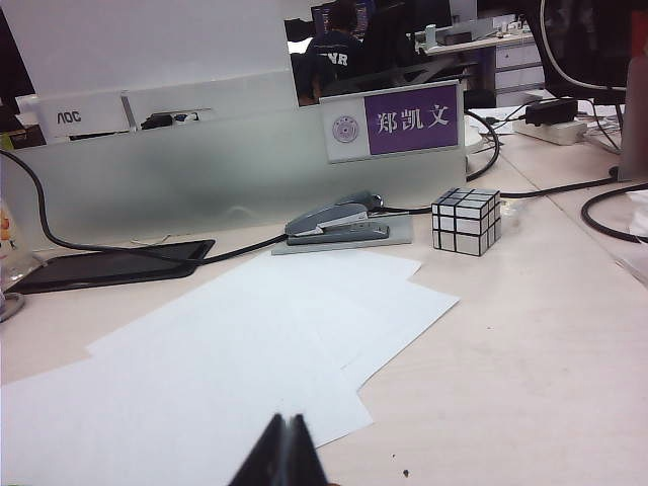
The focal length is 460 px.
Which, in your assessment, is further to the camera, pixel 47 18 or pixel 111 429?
pixel 47 18

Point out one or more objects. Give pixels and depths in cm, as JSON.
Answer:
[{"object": "silver cube", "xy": [466, 219], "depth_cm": 50.5}, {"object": "paper sheets", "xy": [234, 366], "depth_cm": 40.0}]

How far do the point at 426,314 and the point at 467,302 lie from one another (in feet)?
0.138

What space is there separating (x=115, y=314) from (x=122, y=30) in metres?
0.515

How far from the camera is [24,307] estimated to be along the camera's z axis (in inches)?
22.75

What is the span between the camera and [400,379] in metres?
0.353

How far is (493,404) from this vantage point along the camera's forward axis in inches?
12.49

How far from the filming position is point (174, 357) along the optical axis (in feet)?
1.397

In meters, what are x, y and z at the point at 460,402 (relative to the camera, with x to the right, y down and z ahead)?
(0.091, 0.113, 0.324)

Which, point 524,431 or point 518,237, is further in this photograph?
point 518,237

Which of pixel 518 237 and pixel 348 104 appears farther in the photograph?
pixel 348 104

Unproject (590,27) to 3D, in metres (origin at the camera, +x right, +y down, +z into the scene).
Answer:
(0.397, -0.325, 0.701)

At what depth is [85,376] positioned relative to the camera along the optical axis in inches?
16.59

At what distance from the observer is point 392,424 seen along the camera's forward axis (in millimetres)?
315

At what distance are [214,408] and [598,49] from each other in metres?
0.732

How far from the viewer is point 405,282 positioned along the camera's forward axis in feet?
1.585

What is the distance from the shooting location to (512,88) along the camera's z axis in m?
3.723

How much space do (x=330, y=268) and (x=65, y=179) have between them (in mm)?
450
